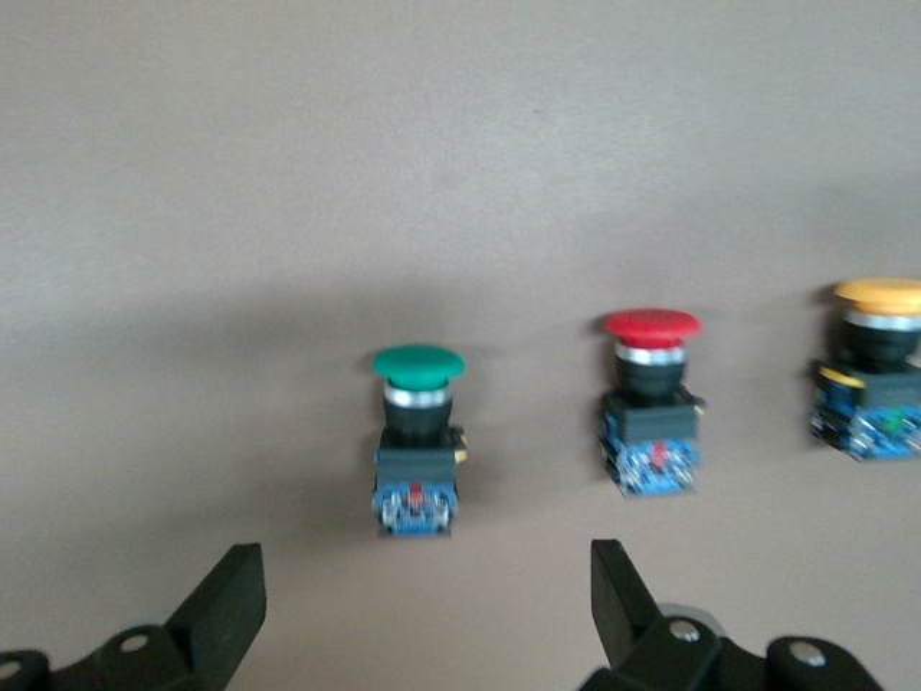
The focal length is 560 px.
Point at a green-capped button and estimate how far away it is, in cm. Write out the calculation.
Position in the image: (413, 367)
Edge pixels: (373, 367), (464, 367)
Apparent size = 464 − 373 = 91 px
Physical size ≈ 3.6 cm
Distance = focal length × physical size ÷ apparent size = 560 × 3.6 ÷ 91 = 22.2 cm
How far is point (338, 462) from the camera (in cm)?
25.3
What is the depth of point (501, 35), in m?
0.221
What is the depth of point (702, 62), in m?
0.228
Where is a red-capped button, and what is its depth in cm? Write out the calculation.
Position in the image: (651, 330)
Edge pixels: (608, 328), (701, 328)
Apparent size = 701 − 608 = 93 px
Physical size ≈ 3.6 cm
Distance = focal length × physical size ÷ apparent size = 560 × 3.6 ÷ 93 = 21.7 cm
